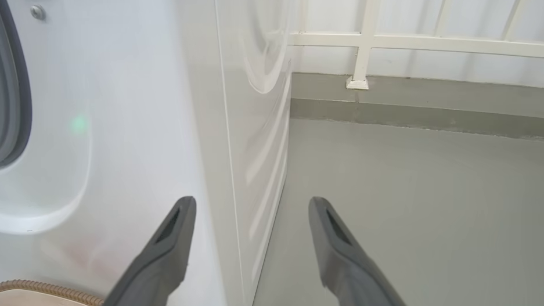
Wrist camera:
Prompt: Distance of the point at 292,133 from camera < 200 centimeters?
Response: Yes

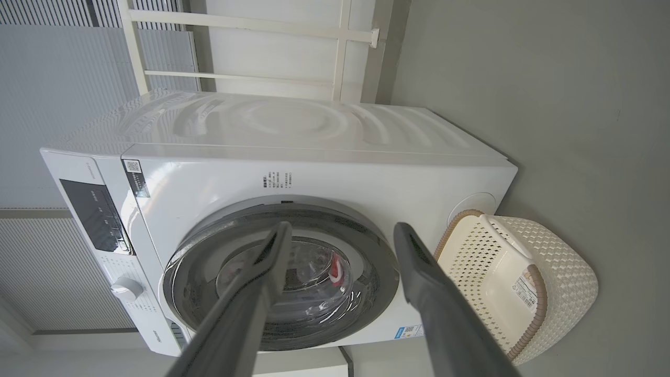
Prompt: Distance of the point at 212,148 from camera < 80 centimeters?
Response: Yes

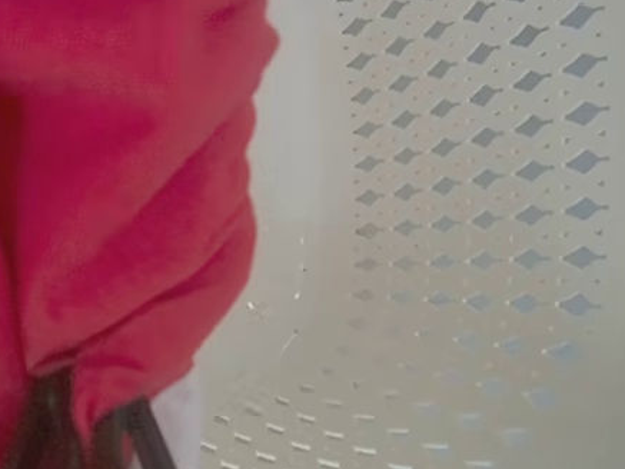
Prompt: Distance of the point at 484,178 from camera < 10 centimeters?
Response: No

